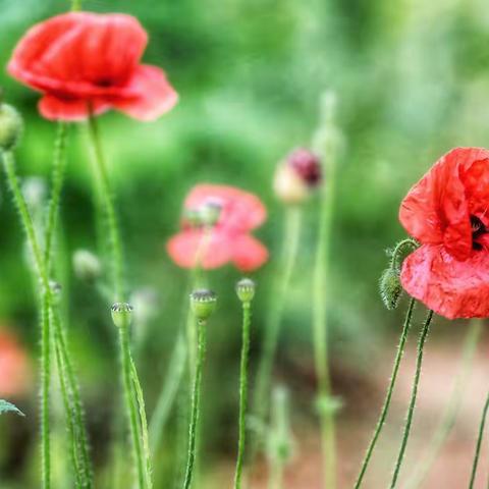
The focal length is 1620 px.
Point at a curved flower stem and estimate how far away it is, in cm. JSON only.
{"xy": [276, 315], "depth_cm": 97.5}
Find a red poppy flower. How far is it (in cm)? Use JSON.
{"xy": [92, 67], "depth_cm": 68.0}
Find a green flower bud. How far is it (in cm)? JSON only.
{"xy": [390, 287], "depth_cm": 60.0}
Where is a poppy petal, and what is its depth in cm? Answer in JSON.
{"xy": [68, 108], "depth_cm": 68.8}
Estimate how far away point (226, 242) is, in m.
0.828
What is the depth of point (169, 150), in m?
1.237
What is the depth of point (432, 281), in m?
0.570
